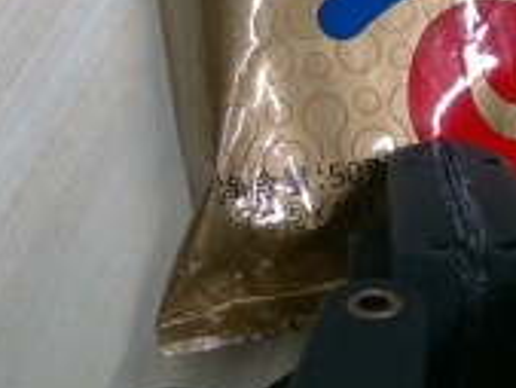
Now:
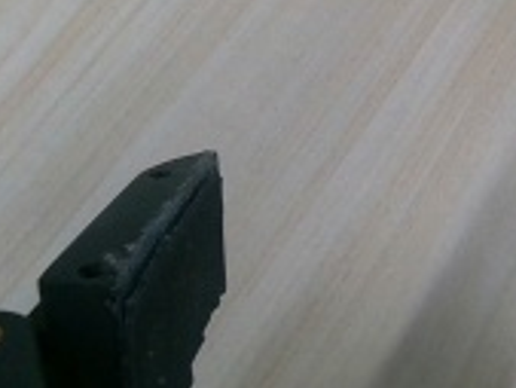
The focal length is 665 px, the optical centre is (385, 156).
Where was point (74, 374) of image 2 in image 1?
on the gripper
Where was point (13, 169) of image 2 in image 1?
out of view
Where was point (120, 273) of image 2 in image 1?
on the gripper
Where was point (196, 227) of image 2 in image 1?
on the gripper
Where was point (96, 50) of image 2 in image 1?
out of view
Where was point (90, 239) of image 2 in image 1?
on the gripper
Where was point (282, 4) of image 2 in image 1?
out of view
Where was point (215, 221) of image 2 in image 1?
on the gripper
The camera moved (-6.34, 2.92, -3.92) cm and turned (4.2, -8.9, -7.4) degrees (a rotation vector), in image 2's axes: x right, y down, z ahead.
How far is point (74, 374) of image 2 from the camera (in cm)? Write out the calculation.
Match in image 1: it moves with the camera, so can't triangulate
Depth ≈ 6.3 cm
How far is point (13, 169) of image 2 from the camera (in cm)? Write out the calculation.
Match in image 1: out of view, so can't triangulate
Depth ≈ 13.8 cm
